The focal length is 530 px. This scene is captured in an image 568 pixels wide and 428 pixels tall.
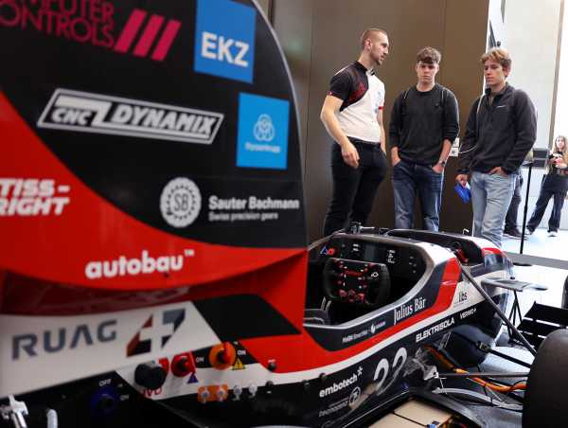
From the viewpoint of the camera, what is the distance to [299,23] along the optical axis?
527 centimetres

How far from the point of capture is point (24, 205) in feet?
1.79

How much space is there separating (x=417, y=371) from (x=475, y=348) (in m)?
0.44

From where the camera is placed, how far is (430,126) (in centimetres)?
351

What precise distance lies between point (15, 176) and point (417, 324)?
4.77 feet

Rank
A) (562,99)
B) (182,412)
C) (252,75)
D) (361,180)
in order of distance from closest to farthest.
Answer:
(252,75), (182,412), (361,180), (562,99)

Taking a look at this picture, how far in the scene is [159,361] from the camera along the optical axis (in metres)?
1.08

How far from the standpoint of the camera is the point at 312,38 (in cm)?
522

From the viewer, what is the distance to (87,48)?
594 millimetres

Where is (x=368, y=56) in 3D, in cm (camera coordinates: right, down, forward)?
(46, -86, 290)

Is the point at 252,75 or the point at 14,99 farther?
the point at 252,75

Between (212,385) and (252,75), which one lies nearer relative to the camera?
(252,75)

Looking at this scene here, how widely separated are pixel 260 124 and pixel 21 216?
35 centimetres

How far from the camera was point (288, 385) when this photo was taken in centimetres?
127

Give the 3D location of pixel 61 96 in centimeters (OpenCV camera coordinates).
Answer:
(-24, -13, 57)

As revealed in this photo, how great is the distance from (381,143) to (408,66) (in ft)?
6.64

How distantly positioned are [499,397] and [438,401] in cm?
60

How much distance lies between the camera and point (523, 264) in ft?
9.55

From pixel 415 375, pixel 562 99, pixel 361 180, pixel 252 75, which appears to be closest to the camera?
pixel 252 75

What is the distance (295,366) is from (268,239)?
594 millimetres

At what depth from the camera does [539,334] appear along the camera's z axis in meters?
2.22

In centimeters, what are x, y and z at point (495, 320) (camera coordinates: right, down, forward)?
(89, 45, 223)

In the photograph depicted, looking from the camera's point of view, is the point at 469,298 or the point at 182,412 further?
the point at 469,298
